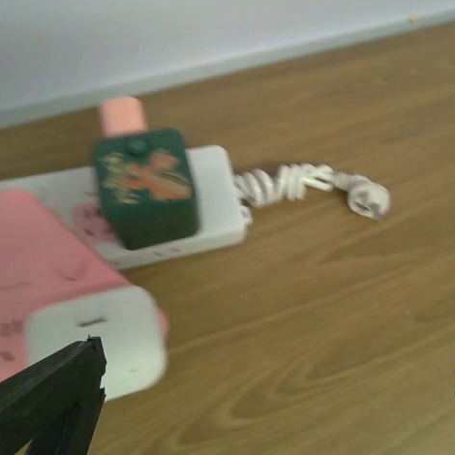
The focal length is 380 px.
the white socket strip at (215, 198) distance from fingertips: 20.5 cm
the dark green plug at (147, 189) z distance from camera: 22.2 cm
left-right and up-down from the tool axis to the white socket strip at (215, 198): 4.7 cm to the left and 3.3 cm down
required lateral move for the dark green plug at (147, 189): Left
